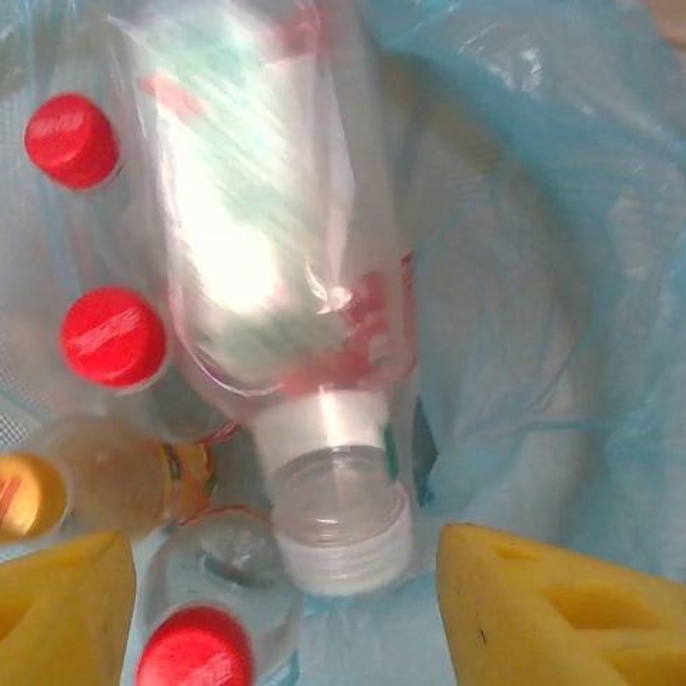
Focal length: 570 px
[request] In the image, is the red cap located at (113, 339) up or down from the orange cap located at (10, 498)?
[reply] up
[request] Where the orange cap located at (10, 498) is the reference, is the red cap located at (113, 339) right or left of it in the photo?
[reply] right
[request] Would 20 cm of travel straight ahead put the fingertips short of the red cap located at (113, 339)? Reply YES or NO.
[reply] NO
